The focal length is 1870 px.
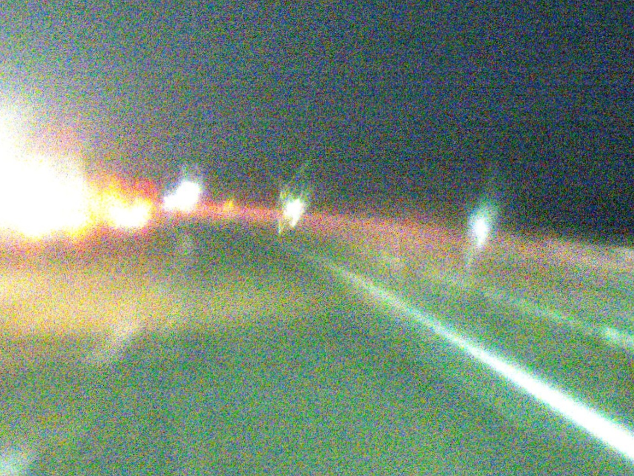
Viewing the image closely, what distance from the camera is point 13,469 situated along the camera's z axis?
34.1 ft

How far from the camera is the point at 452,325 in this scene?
2246 centimetres

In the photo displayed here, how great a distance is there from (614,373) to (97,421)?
496 cm

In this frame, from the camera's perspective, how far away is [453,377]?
16.3 m

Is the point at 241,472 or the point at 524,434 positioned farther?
the point at 524,434

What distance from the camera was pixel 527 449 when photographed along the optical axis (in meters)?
11.6

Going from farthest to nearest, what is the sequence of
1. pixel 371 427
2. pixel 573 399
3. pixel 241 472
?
1. pixel 573 399
2. pixel 371 427
3. pixel 241 472

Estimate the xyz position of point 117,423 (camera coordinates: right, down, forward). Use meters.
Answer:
(-1.34, 1.24, 12.63)

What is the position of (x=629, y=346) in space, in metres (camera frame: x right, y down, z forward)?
(2.96, 1.02, 17.81)

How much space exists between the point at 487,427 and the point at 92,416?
2739mm

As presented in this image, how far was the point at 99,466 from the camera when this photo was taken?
1047 centimetres

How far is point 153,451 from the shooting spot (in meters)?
11.0

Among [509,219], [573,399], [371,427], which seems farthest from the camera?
[509,219]

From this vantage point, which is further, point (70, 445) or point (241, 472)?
point (70, 445)

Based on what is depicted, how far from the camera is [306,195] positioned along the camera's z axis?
75.3m

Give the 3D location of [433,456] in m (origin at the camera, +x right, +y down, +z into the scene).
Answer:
(0.69, 1.29, 11.13)

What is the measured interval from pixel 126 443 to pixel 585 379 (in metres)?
5.76

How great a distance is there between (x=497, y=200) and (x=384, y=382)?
36.2 ft

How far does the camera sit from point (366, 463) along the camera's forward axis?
10.8m

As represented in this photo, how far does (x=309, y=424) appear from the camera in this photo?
12858 mm

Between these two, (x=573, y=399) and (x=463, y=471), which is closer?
(x=463, y=471)

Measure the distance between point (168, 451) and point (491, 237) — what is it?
50.4ft

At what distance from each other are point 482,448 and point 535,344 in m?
7.95
